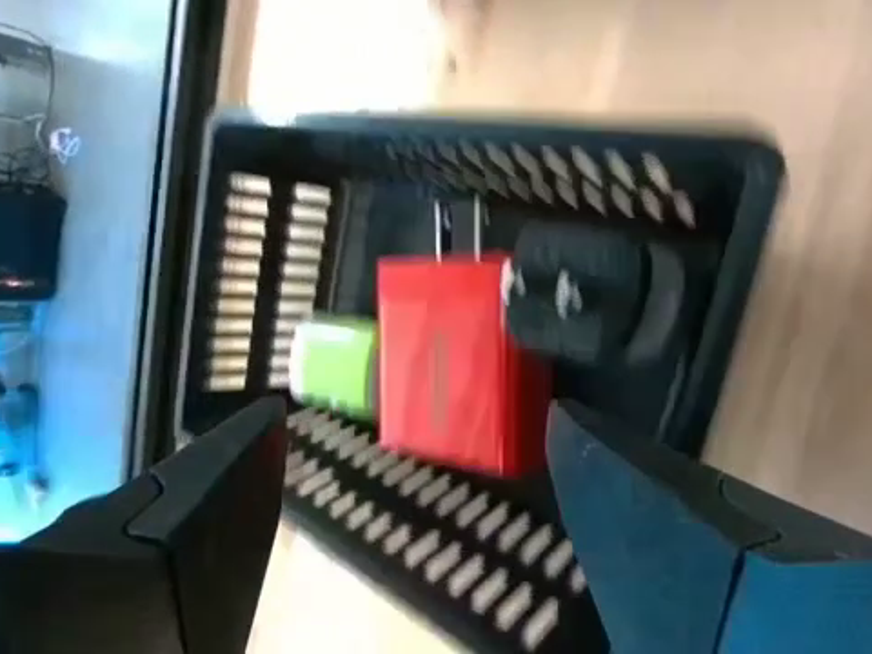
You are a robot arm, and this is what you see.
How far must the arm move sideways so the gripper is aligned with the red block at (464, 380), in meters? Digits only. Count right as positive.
0.013
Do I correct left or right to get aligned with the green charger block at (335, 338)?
left
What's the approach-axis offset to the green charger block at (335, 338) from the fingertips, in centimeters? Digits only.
7.9
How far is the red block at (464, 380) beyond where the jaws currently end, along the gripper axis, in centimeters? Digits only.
4.1
